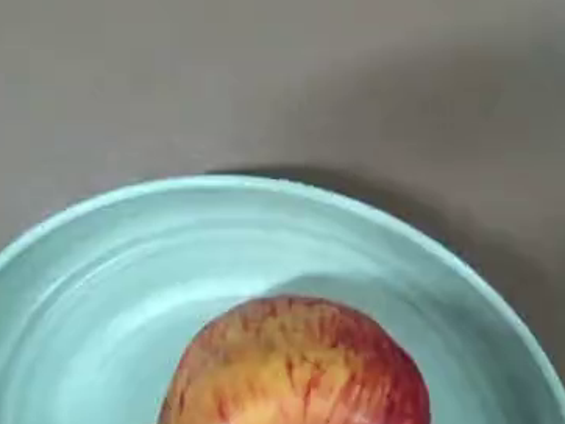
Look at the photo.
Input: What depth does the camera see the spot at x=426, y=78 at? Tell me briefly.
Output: Roughly 0.175 m from the viewpoint.
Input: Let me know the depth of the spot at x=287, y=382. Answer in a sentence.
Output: I'd say 0.118 m.
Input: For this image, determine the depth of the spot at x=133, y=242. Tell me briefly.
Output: Depth: 0.178 m.
